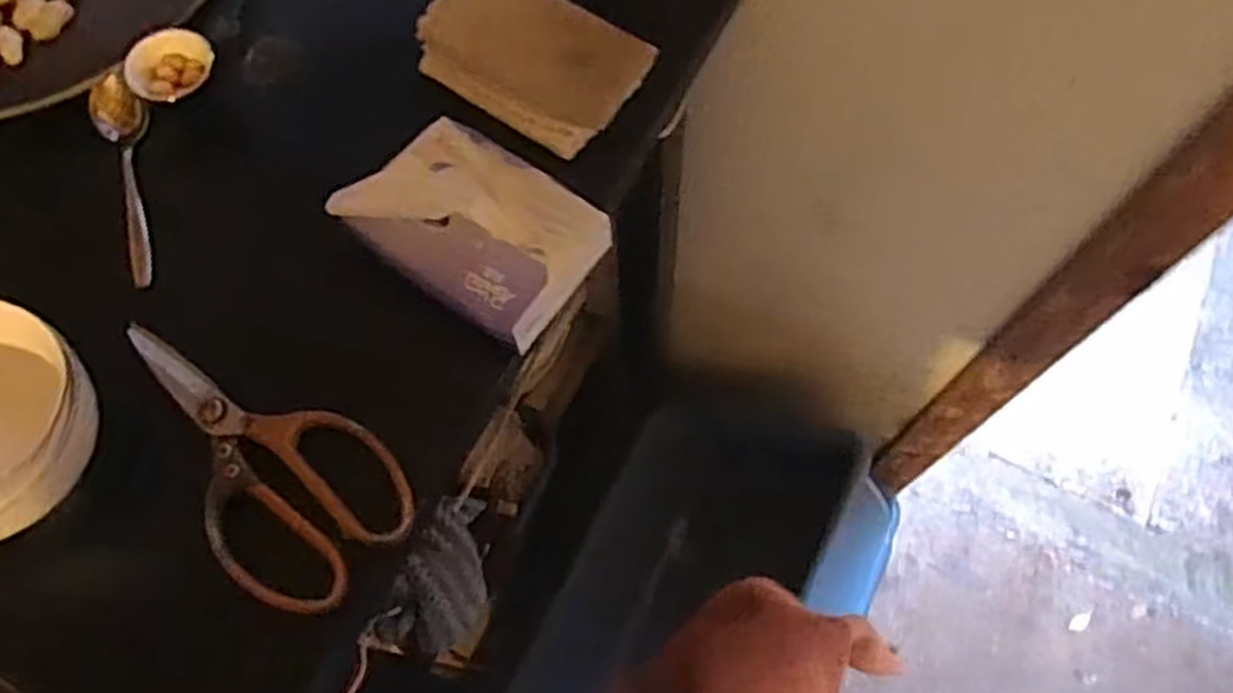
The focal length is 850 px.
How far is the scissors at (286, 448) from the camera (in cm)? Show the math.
Edge pixels: (140, 357), (406, 475)
Actual span across the view ≈ 15.8 cm
Span in pixels = √((406 - 140)² + (475 - 357)²) = 291 px
Depth = focal length · actual span / span in pixels = 850 · 15.8 / 291 = 46.2 cm
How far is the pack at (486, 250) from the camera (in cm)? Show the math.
Edge pixels: (339, 189), (546, 327)
Actual span across the view ≈ 14.5 cm
Span in pixels = √((546 - 339)² + (327 - 189)²) = 249 px
Depth = focal length · actual span / span in pixels = 850 · 14.5 / 249 = 49.5 cm
